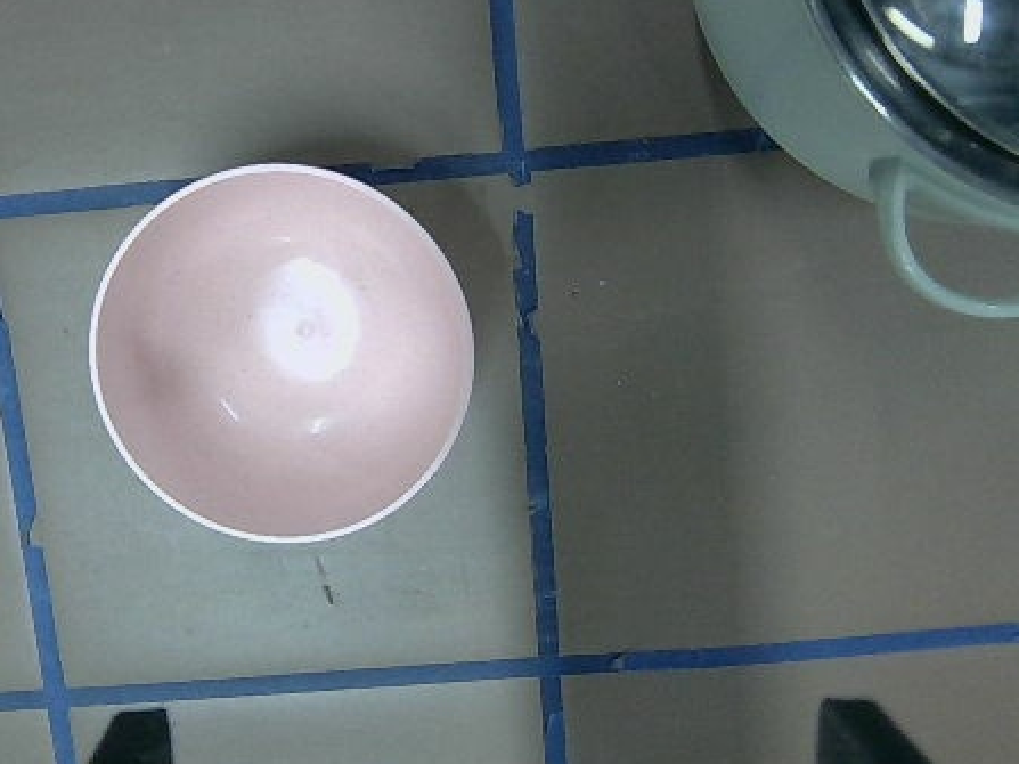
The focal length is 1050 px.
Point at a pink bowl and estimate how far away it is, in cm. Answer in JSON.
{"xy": [286, 340], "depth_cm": 46.7}
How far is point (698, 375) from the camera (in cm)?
47.2
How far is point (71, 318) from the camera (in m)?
0.48
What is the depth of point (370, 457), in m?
0.45
